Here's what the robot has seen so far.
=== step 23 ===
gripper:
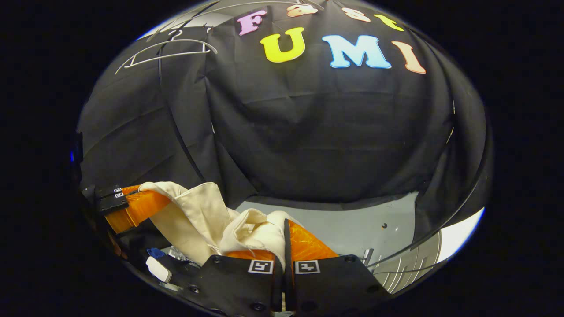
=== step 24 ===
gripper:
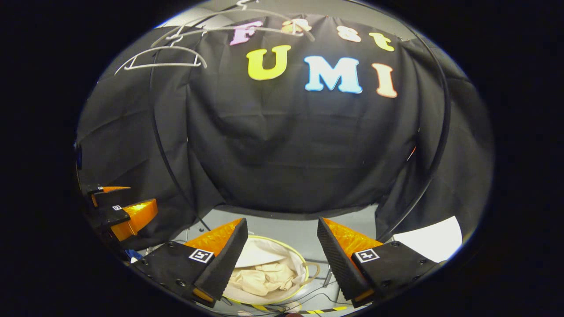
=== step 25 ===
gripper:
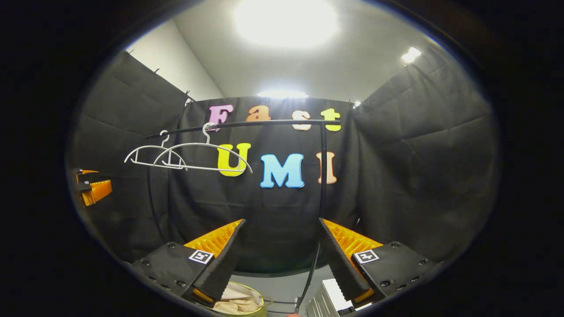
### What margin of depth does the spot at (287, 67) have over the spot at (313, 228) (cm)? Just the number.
111.9

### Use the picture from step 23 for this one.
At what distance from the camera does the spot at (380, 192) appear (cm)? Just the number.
77.0

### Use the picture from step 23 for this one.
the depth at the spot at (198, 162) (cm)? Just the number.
87.1

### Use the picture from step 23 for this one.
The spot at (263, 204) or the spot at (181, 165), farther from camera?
spot at (263, 204)

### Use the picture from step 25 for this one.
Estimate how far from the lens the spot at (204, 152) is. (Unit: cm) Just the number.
109.6

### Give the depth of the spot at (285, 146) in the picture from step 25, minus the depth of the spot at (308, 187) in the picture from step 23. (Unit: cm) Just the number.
27.7

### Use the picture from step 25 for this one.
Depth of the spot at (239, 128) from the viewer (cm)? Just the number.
121.6

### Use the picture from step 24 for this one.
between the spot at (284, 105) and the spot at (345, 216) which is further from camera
spot at (345, 216)

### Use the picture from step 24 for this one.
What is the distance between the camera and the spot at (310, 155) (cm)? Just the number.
80.4

